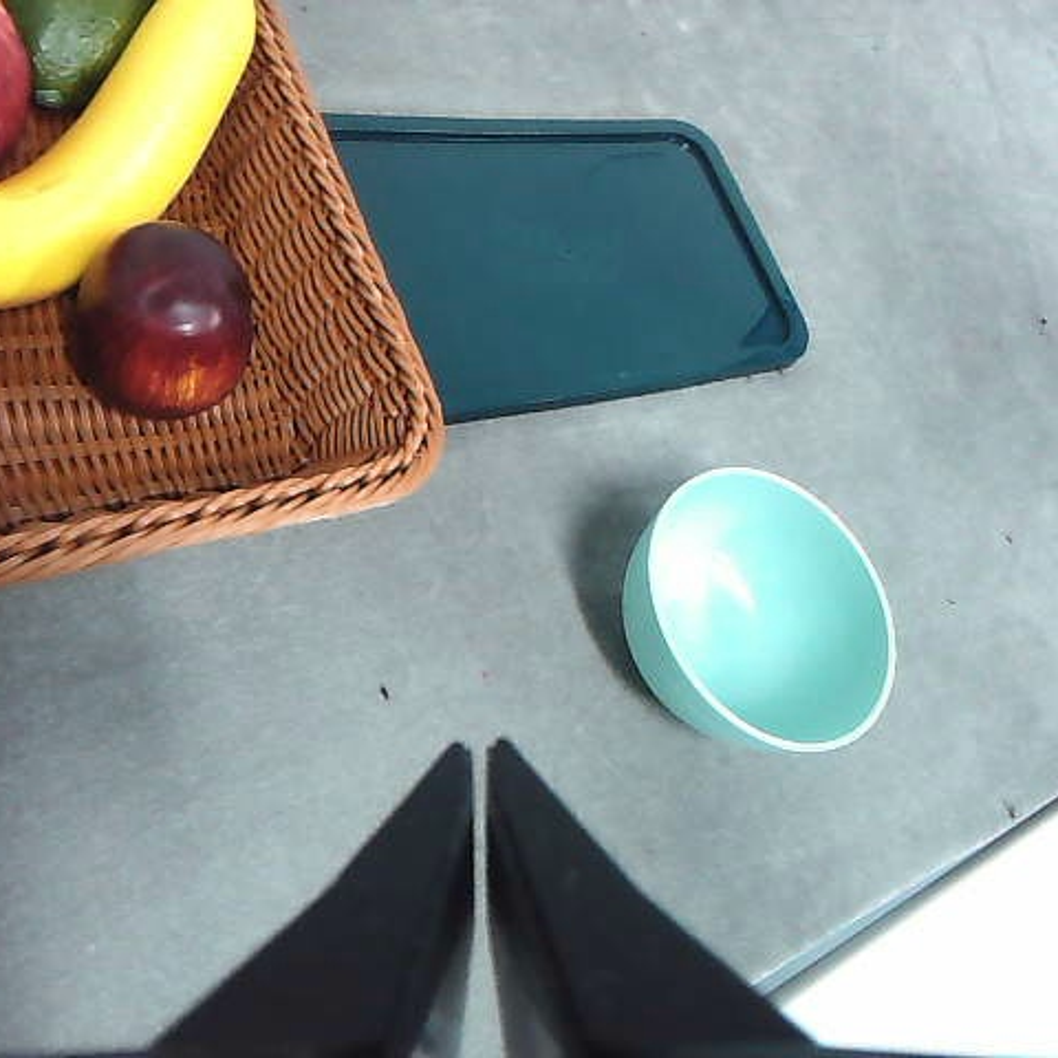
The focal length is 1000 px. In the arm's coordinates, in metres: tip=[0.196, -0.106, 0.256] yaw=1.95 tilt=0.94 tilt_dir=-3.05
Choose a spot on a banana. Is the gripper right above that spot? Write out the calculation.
Banana: at (47, 188)
Where the gripper would land: (206, 981)
Offset right in the picture ≈ -0.096 m
Offset up in the picture ≈ 0.237 m
Picture right, in the arm's axes = (cos(yaw), sin(yaw)) = (cos(1.95), sin(1.95)) = (-0.370, 0.929)
Picture up, in the arm's axes = (-sin(yaw), cos(yaw)) = (-0.929, -0.370)
Move = offset right × picture right + offset up × picture up = -0.096 × (-0.370, 0.929) + 0.237 × (-0.929, -0.370) = (-0.185, -0.177) m
Goal = tip + move = (0.196, -0.106) + (-0.185, -0.177) = (0.011, -0.283) m
Distance to move = √((-0.185)² + (-0.177)²) = 0.256 m
Lined up (within 0.02 m)? 0.256 ≥ 0.02, so no
